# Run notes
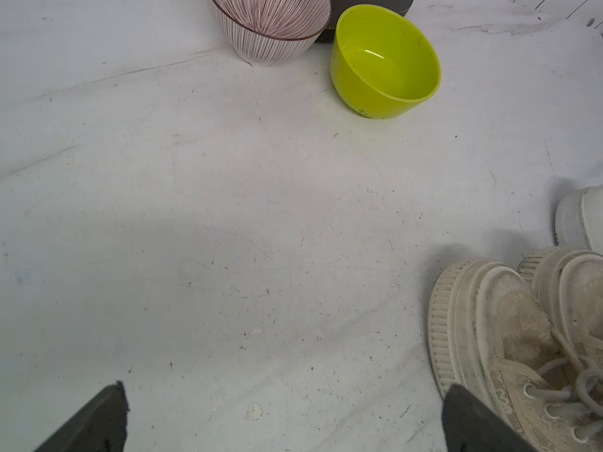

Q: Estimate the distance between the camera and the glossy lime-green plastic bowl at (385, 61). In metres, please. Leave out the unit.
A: 0.360
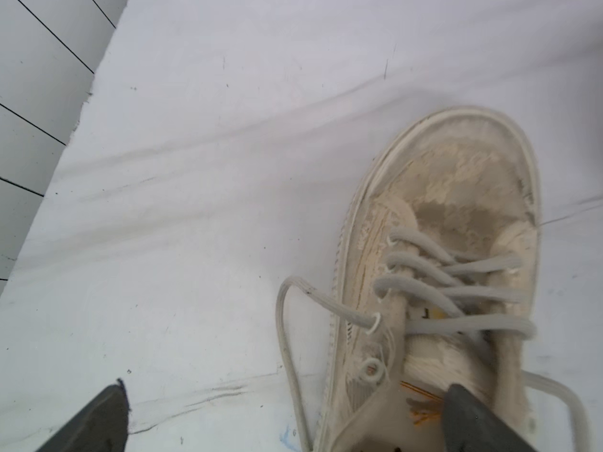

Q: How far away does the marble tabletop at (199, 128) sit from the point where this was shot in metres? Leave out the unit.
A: 0.244
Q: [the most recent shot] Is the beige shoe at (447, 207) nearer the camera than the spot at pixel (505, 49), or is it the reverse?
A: beige shoe at (447, 207)
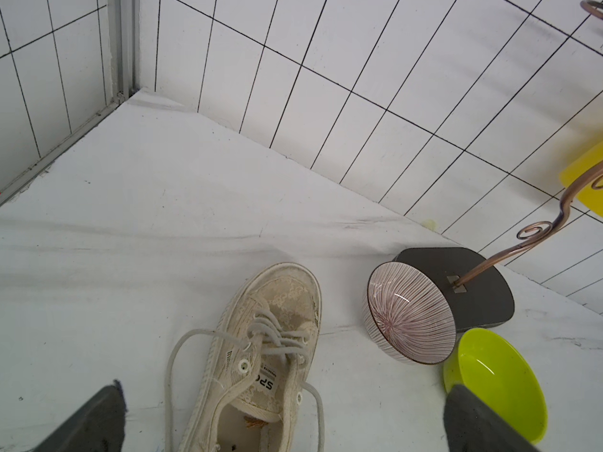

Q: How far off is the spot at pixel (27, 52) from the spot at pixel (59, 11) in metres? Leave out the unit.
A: 0.061
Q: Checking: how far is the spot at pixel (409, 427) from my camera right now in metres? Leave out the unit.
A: 0.362
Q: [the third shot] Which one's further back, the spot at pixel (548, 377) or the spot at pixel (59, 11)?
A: spot at pixel (548, 377)
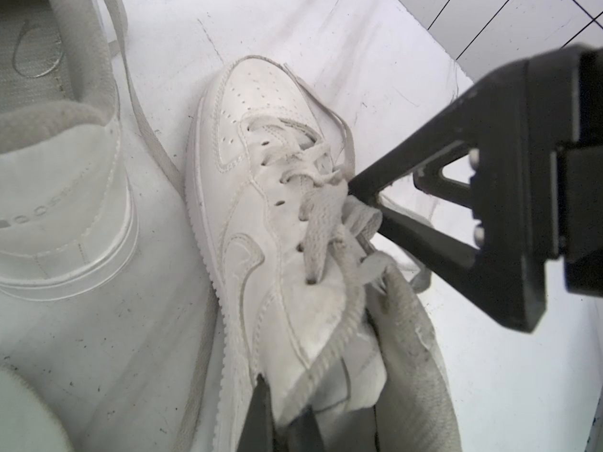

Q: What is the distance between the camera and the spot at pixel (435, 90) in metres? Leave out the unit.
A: 0.361
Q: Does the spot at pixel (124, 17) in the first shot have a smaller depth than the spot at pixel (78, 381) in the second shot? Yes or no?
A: no
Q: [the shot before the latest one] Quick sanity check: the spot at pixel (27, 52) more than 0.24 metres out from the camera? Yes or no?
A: yes
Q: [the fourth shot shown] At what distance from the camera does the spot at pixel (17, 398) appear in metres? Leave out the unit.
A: 0.132
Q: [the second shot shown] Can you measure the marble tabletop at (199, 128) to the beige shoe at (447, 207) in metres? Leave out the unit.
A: 0.181
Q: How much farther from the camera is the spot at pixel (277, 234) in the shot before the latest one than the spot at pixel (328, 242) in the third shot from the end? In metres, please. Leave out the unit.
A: 0.220
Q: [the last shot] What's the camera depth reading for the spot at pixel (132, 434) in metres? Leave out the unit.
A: 0.149
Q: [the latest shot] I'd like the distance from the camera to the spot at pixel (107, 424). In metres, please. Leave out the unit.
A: 0.146
